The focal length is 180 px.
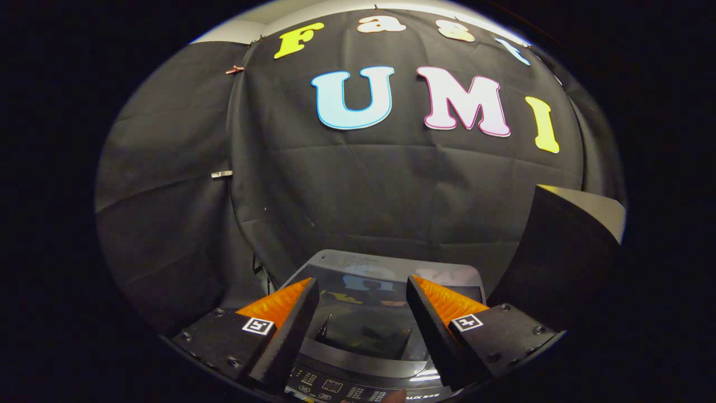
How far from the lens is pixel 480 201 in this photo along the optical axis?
46.3 centimetres

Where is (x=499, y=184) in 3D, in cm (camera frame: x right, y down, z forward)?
(40.9, -8.2, 43.6)

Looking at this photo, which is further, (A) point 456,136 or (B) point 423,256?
(B) point 423,256

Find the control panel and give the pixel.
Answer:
[358,389]

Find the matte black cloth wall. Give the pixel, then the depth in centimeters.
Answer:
(391,184), 51.2 centimeters

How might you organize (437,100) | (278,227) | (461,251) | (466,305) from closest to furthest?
(466,305)
(437,100)
(461,251)
(278,227)

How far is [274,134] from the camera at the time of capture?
21.19 inches

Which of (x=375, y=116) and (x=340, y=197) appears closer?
(x=375, y=116)

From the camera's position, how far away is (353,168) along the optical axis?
52.0cm

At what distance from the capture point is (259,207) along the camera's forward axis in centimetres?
64.0

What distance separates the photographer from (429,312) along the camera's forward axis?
3.45 inches

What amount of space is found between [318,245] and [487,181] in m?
0.601

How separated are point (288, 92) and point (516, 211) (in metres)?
0.900

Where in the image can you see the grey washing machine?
[385,280]

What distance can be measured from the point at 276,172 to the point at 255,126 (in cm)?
24.9

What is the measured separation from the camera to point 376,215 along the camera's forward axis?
54.4cm

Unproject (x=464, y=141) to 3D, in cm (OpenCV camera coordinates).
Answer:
(28.5, -21.9, 43.0)

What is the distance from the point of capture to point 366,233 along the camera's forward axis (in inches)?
22.30

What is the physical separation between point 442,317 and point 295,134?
24.75 inches

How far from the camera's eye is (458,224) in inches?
19.40
